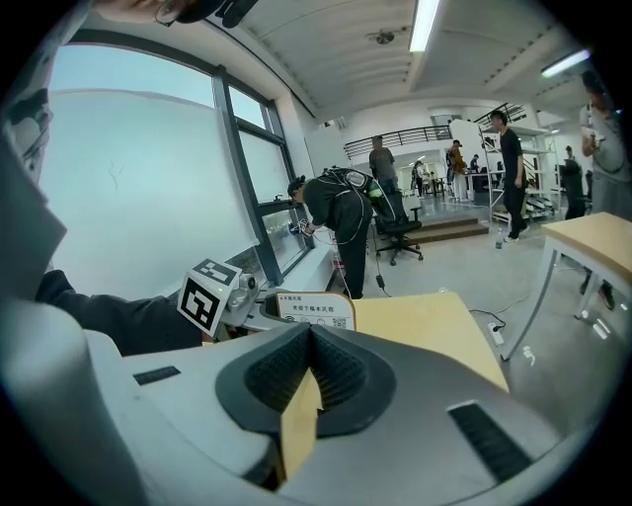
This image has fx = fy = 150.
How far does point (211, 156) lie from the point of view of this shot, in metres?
I'd say 0.84 metres.
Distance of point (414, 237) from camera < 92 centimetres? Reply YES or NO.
NO
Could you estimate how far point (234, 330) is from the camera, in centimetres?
Maybe 17 centimetres.
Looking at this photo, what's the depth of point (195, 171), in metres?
It's 0.73 metres away.
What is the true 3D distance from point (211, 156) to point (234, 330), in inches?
They're about 48 inches apart.
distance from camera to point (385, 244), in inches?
Its depth is about 84 inches.
